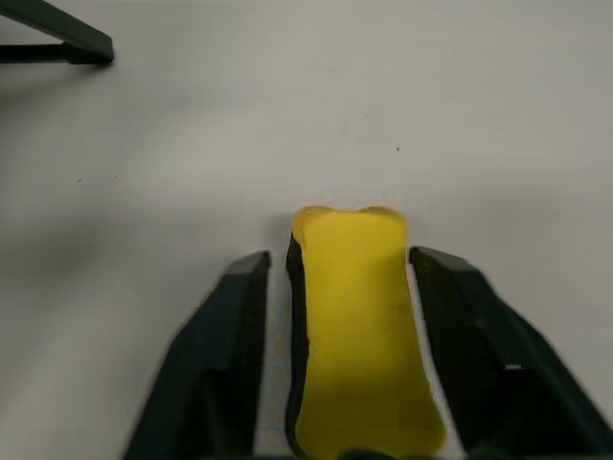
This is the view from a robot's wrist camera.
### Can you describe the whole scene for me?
A yellow block with a dark edge sits between two dark gripper fingers above a plain, pale surface. A few small dark specks are scattered on the surface, and part of a dark, angled object shows in the top left corner.

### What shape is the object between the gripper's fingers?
A rounded rectangular block

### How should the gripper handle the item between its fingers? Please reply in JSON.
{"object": "yellow block with a dark edge", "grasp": "close both fingers evenly on its long sides", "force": "gentle but firm", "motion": "lift slowly and straight up from the surface"}

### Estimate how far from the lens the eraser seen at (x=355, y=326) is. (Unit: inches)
3.7 in.

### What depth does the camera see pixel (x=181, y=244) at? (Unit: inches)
4.8 in.

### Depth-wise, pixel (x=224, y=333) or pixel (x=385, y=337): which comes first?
Pixel (x=224, y=333).

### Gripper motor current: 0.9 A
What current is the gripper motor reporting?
0.9 A

